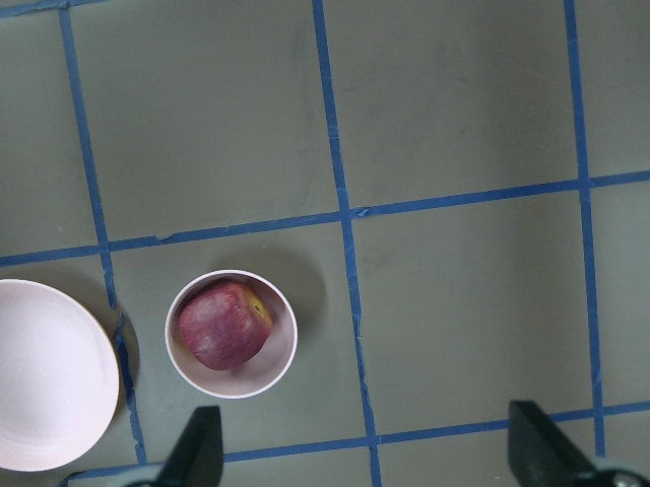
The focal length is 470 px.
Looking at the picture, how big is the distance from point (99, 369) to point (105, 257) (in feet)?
0.38

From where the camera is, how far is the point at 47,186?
46.8 centimetres

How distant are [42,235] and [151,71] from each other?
19.8 centimetres

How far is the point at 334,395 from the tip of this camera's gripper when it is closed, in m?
0.34

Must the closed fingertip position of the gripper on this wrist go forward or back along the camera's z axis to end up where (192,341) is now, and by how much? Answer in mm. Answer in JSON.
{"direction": "forward", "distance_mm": 258}

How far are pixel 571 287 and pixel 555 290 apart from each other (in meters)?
0.02

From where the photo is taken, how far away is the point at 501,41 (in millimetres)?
448

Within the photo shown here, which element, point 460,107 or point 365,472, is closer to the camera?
point 460,107

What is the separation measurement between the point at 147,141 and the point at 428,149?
27.5cm

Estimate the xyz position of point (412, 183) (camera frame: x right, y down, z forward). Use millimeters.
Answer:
(85, -61, 464)

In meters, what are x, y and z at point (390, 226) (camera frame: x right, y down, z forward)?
(0.064, -0.018, 0.469)

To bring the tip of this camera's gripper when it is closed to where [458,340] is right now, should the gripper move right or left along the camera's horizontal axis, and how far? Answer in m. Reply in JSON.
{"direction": "right", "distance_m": 0.123}

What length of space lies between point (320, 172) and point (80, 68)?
25.3 cm

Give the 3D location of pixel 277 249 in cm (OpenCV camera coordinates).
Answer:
(-4.9, 0.4, 47.4)

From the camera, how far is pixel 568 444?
0.12 m

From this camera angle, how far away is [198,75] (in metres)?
0.46

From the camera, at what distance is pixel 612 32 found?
1.464 ft

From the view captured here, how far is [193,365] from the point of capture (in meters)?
0.45

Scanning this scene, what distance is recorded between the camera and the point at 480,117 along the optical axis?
457 millimetres

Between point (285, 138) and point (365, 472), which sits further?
point (365, 472)

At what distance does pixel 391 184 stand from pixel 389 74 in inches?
4.12

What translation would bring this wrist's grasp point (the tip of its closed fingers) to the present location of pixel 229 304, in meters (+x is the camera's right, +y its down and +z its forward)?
(-0.099, -0.004, 0.260)

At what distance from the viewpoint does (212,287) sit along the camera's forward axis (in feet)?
1.43

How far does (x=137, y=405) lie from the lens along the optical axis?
0.49m
